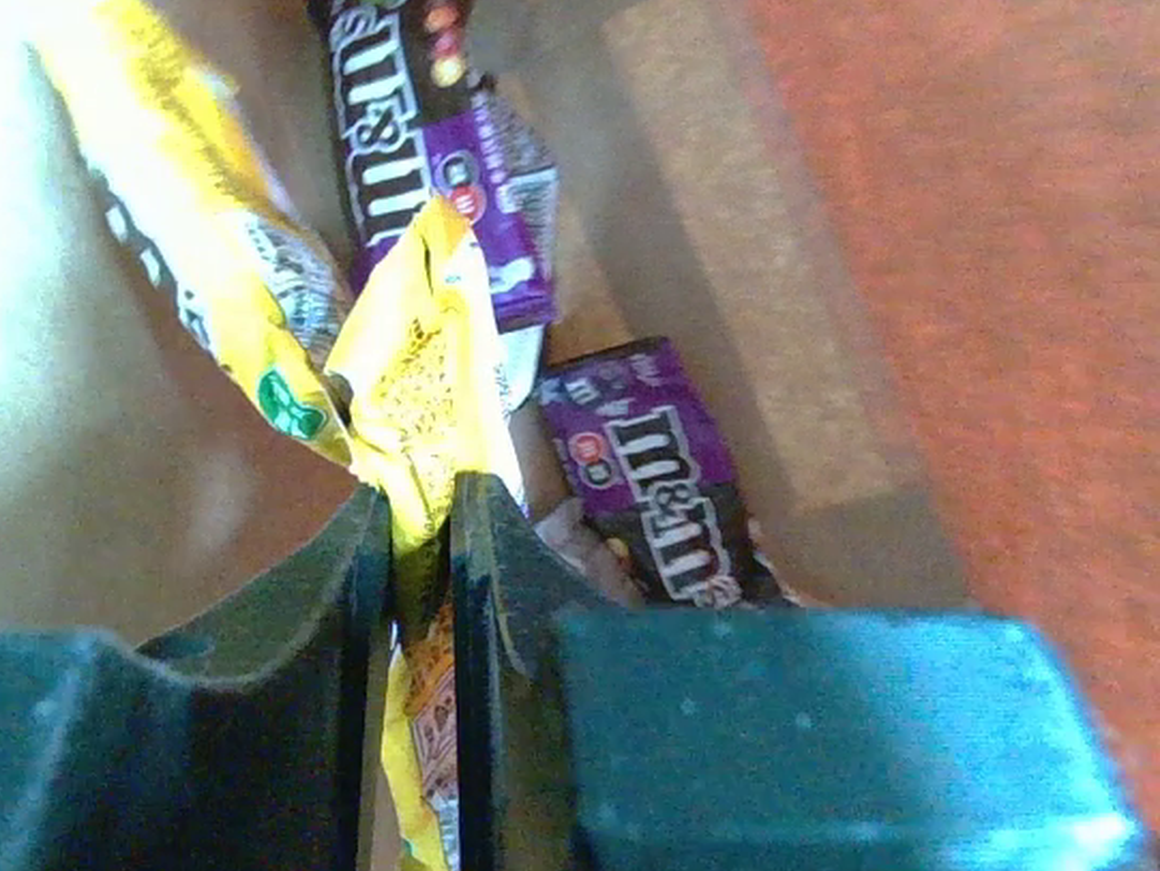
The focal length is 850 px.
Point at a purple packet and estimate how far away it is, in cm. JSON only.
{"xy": [637, 438], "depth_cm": 28.2}
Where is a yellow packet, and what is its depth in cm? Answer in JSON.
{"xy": [262, 292], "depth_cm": 14.7}
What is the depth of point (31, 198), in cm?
18.4
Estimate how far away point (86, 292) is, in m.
0.189
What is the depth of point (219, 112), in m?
0.164
